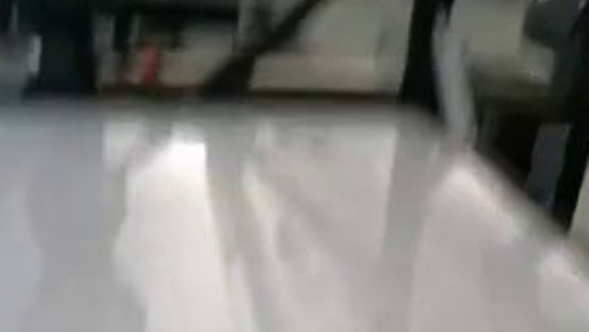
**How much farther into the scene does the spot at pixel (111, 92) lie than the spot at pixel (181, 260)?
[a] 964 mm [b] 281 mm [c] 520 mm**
[b]

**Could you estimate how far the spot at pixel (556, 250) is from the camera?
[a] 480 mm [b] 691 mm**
[a]

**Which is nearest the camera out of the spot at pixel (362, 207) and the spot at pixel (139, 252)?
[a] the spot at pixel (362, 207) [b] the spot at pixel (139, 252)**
[b]

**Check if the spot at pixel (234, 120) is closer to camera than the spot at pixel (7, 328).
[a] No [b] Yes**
[a]

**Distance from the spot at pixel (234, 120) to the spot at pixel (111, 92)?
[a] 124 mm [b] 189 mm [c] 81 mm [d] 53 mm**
[a]

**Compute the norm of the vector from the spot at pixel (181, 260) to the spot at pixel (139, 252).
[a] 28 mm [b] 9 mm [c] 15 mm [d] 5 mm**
[a]

